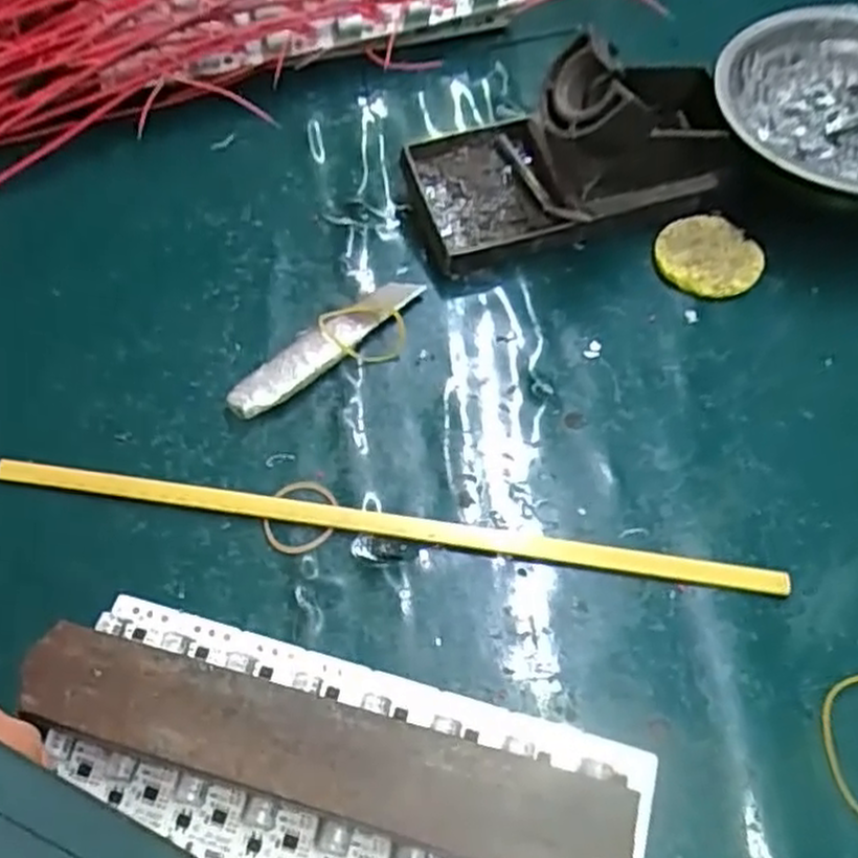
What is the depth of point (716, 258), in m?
0.376
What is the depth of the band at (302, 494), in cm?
32.8
